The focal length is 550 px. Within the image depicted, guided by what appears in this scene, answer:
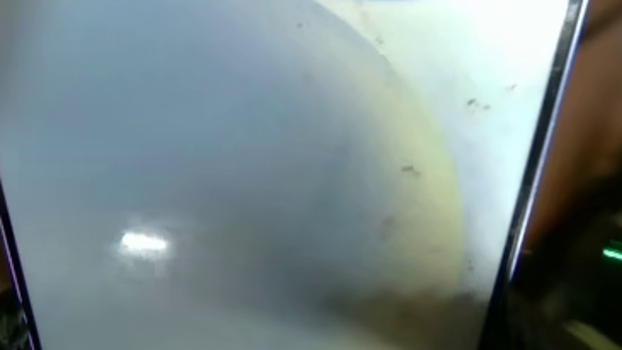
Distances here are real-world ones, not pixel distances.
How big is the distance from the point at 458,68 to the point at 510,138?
13 millimetres

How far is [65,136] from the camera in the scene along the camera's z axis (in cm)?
7.1

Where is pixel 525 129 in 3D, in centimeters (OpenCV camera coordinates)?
(2.8, -0.6, 7.6)

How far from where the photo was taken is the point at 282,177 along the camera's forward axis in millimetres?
77

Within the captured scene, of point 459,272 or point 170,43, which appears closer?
point 170,43

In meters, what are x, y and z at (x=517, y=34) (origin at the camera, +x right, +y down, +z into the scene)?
(0.025, -0.017, 0.070)

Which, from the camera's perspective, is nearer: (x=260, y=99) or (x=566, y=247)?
(x=260, y=99)

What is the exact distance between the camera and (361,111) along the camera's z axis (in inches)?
2.88

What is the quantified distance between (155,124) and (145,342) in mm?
40

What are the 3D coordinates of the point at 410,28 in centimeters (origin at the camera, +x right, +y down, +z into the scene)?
(1.2, -1.8, 6.8)

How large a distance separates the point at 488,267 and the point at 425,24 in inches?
1.54

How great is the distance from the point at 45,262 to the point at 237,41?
0.149 ft

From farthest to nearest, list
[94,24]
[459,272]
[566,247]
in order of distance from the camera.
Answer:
[566,247] → [459,272] → [94,24]

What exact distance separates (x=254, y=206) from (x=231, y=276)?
0.043 ft

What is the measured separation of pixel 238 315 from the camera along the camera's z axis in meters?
0.089

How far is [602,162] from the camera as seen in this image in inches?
14.94

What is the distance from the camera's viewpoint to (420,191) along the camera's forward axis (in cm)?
8.0

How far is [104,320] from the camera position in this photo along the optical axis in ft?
0.286

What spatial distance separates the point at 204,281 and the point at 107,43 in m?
0.039

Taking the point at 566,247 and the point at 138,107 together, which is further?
the point at 566,247

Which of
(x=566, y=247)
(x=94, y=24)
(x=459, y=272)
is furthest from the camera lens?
(x=566, y=247)

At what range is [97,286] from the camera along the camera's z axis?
84 mm

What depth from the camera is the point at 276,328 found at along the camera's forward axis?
0.091m
